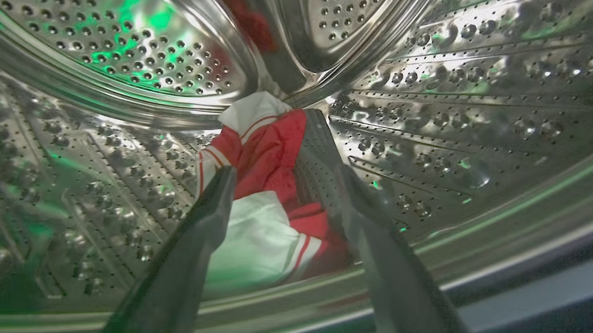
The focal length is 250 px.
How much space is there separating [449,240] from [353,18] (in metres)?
0.29

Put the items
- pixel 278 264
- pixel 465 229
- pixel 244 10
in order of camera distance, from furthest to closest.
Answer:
1. pixel 244 10
2. pixel 278 264
3. pixel 465 229

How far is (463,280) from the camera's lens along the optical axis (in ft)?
0.39

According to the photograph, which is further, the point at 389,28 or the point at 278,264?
the point at 389,28

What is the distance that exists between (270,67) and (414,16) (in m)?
0.19

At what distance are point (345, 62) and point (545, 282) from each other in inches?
12.65

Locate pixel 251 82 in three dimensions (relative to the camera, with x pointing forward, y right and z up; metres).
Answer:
(0.359, -0.064, 0.120)

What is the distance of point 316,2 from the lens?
29.3 cm

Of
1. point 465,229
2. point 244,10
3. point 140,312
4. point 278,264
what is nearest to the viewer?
point 140,312

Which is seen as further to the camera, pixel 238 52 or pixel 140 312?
pixel 238 52

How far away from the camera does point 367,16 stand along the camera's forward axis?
1.038 ft

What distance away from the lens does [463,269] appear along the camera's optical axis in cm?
12.0

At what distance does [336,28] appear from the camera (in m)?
0.32

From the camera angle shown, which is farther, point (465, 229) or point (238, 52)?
point (238, 52)

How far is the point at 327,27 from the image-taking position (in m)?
0.32

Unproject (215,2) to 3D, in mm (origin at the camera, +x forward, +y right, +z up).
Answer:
(272, -90, 183)

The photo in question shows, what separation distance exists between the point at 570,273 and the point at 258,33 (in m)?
0.33

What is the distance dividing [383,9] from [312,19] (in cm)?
9.0

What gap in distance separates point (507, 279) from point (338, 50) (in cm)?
31.6

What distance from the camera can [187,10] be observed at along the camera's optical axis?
10.72 inches

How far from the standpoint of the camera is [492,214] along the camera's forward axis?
133 millimetres

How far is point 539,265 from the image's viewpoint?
0.342 feet

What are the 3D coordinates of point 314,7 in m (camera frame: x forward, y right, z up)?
(0.297, 0.021, 0.191)
